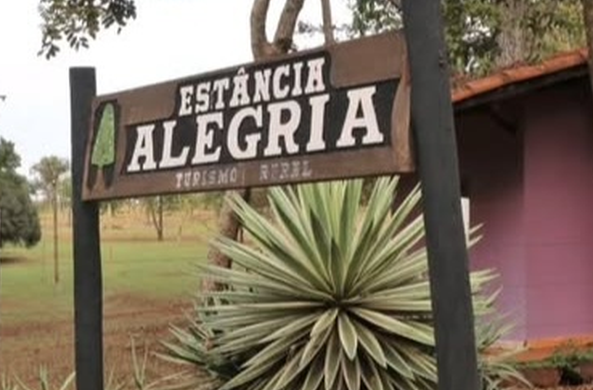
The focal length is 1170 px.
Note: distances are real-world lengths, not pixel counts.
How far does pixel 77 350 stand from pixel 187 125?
5.11 ft

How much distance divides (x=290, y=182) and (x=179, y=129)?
1.04 m

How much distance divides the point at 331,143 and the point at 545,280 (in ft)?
25.1

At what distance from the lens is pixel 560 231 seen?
12194 millimetres

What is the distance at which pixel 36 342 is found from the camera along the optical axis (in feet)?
53.9

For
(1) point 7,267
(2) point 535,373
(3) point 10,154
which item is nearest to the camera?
(2) point 535,373

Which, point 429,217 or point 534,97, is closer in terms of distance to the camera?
point 429,217

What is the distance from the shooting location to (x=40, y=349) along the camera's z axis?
15511mm

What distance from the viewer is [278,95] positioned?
17.5ft

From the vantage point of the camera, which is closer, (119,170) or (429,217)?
(429,217)

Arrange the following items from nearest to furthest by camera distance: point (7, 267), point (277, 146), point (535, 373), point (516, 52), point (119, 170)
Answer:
1. point (277, 146)
2. point (119, 170)
3. point (535, 373)
4. point (516, 52)
5. point (7, 267)

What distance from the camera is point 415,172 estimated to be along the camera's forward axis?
4.46 meters

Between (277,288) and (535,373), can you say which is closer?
(277,288)

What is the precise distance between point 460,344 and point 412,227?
3099 mm

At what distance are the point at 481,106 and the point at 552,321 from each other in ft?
7.75

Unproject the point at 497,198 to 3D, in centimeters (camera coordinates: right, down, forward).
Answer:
(215, 3, 1283)

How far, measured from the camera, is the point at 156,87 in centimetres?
617

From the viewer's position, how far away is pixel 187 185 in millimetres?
5837

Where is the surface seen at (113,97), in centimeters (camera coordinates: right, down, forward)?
(-103, -55, 650)

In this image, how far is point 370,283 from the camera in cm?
693

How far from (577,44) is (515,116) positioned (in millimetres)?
9932

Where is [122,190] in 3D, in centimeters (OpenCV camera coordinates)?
(-93, -2, 627)

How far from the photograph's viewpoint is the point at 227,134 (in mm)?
5641
